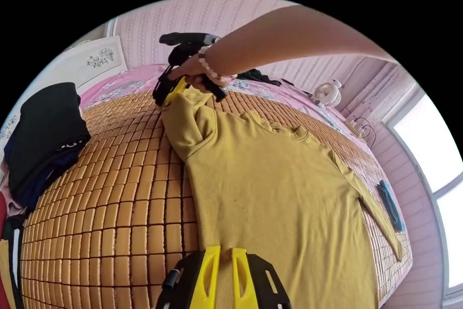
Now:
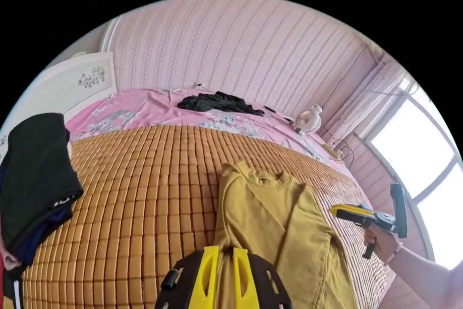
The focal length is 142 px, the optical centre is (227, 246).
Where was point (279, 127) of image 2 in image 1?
[297, 96]
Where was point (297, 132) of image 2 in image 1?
[316, 104]
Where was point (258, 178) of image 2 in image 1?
[271, 127]
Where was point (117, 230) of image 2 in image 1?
[117, 164]
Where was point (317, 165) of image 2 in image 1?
[337, 135]
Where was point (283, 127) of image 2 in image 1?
[301, 97]
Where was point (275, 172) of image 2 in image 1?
[290, 127]
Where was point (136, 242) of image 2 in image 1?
[135, 172]
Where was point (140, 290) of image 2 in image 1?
[129, 215]
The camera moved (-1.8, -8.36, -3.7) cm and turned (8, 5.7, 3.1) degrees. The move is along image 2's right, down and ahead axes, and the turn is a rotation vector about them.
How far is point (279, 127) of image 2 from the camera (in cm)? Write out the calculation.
In image 1: (297, 96)
Lens distortion: too large to triangulate
Depth ≈ 75.0 cm
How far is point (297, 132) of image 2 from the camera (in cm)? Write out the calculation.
In image 1: (316, 104)
Lens distortion: too large to triangulate
Depth ≈ 83.5 cm
